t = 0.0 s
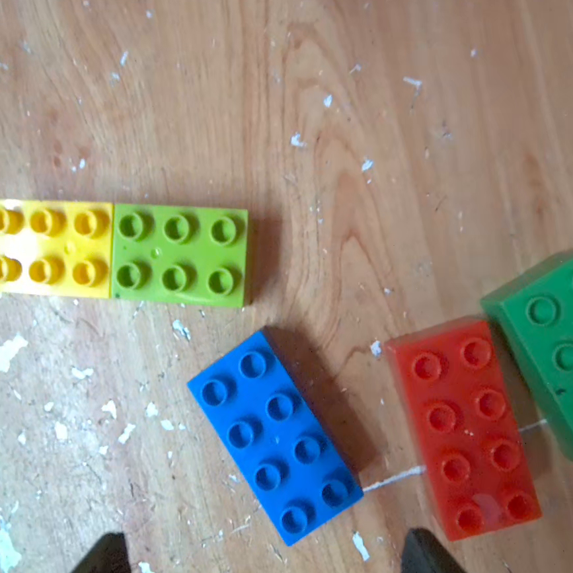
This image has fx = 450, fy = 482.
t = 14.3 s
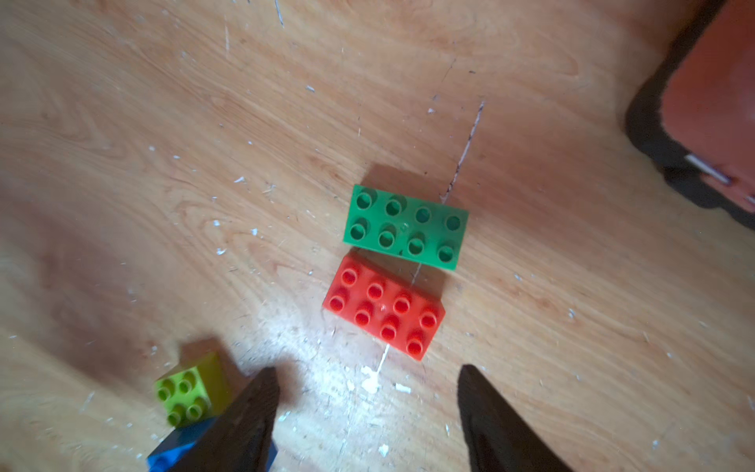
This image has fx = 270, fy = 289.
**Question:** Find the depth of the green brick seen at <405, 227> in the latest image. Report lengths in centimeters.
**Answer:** 14.7 cm

